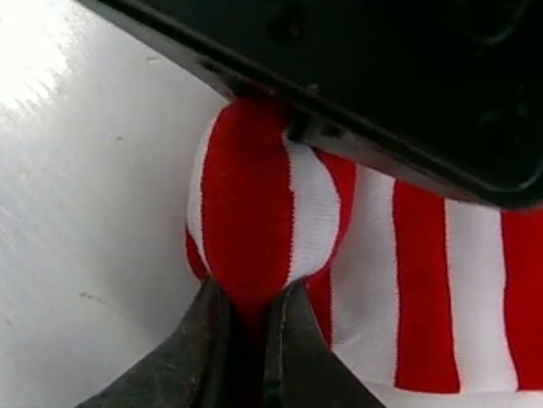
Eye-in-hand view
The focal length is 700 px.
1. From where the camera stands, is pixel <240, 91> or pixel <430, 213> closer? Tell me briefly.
Looks like pixel <240, 91>.
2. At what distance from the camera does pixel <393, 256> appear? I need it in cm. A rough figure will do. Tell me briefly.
About 17 centimeters.
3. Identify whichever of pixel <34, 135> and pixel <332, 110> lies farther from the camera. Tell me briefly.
I think pixel <34, 135>.
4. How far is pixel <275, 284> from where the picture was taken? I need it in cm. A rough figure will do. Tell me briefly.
The camera is 13 centimeters from pixel <275, 284>.
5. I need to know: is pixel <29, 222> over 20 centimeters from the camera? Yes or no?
no
